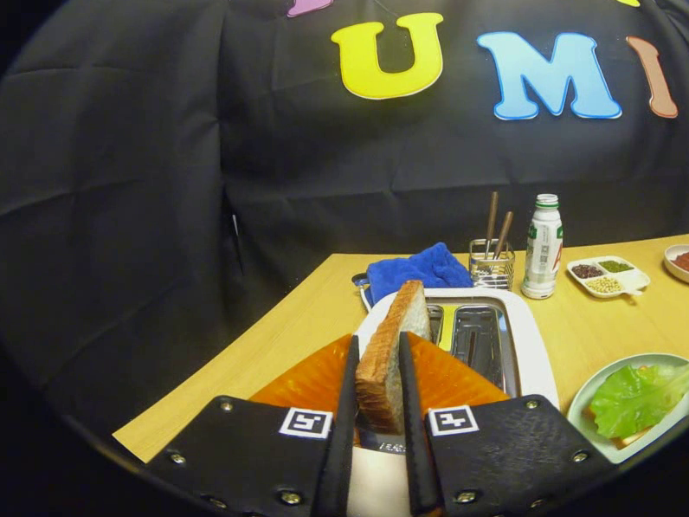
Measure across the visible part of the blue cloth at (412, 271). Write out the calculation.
True size ≈ 16.3 cm
Edges: (369, 280), (461, 263)
Size in the image = sqrt((461 - 369)^2 + (280 - 263)^2) = 94 px
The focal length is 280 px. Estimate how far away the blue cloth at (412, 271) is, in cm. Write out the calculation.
Depth = focal length * true size / size in the image = 280 * 16.3 / 94 = 48.6 cm
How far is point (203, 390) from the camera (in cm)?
28.4
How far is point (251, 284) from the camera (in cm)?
94.3
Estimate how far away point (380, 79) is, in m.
0.641
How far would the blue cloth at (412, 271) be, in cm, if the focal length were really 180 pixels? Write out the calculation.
Depth = focal length * true size / size in the image = 180 * 16.3 / 94 = 31.2 cm
